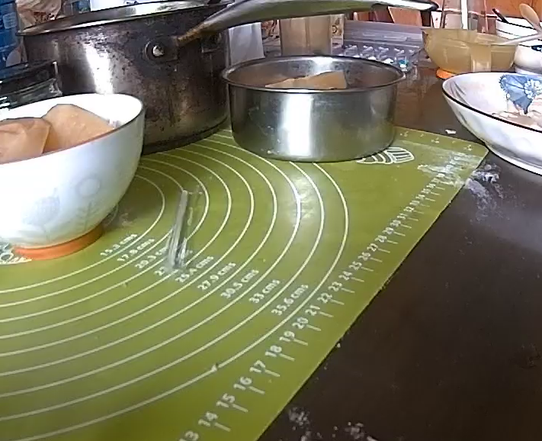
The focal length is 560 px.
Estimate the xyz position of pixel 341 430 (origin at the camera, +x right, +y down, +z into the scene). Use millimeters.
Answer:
(25, 73, 203)

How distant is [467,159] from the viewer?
1.376 feet

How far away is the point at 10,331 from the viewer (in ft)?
0.861

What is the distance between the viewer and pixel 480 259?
0.302m

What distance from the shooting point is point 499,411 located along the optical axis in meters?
0.205

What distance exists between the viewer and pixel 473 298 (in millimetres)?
271

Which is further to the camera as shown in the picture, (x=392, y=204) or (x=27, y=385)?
(x=392, y=204)

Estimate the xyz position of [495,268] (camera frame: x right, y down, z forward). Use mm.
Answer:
(113, 22, 293)

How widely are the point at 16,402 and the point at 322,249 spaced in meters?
0.171

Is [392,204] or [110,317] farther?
[392,204]

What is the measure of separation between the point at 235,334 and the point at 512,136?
23.5cm

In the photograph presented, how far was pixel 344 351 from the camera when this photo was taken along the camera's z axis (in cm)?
24.3

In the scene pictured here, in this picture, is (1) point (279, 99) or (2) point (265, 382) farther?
(1) point (279, 99)

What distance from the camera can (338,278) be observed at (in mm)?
291

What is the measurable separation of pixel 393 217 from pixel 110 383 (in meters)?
0.190

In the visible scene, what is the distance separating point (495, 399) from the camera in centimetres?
21.1

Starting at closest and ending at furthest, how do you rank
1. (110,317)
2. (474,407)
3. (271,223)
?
(474,407) → (110,317) → (271,223)

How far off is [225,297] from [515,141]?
0.223m

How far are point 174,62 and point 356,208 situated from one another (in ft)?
0.601

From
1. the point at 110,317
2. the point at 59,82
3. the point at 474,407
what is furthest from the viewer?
the point at 59,82

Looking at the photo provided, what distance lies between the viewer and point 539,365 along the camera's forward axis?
0.739 feet

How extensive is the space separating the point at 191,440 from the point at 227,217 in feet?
0.558

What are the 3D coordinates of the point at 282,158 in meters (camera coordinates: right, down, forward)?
(0.008, -0.044, 0.427)
